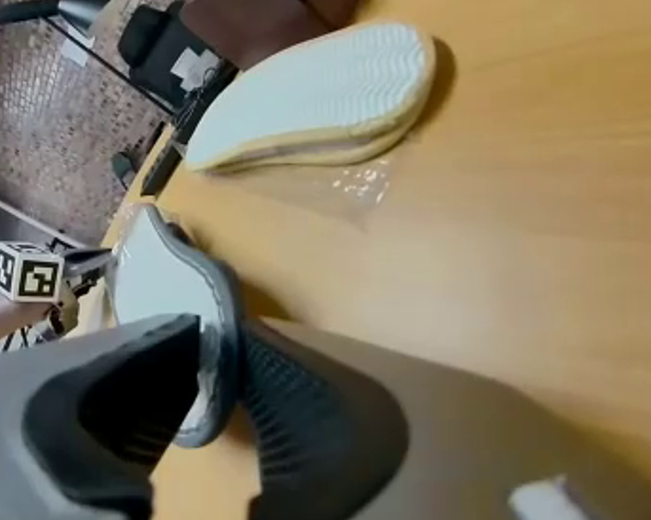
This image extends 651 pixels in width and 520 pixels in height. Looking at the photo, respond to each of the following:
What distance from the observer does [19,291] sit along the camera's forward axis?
231mm

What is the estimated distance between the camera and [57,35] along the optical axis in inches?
35.46

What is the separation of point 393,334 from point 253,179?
0.160 meters

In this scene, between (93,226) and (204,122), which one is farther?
(93,226)

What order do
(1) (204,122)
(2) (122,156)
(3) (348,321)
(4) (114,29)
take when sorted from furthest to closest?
(2) (122,156) > (4) (114,29) > (1) (204,122) > (3) (348,321)

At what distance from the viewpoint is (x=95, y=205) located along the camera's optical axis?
8.841 ft

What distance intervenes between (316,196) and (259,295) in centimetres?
6.6

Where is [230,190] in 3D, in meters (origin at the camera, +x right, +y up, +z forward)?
(-0.082, 0.059, 0.237)

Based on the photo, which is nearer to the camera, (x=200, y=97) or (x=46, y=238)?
(x=200, y=97)

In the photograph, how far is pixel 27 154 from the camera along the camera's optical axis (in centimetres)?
178.9

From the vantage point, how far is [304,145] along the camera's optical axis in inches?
6.20

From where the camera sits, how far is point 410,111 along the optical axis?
0.122m

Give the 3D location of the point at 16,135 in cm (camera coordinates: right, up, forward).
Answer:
(-303.7, 106.3, 154.0)

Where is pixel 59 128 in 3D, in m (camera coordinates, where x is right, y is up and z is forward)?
(-2.321, 1.067, 1.596)

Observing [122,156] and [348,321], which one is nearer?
[348,321]

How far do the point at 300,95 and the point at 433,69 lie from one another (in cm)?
8.0

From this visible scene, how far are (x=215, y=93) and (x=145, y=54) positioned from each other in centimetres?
120.6

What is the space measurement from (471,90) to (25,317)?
503mm

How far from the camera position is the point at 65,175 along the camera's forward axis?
2.162m

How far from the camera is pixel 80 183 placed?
2.293 metres

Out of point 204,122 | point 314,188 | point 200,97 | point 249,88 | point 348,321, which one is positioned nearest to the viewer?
point 348,321

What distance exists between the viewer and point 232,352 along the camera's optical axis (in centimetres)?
10.8

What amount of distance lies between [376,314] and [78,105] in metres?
2.622
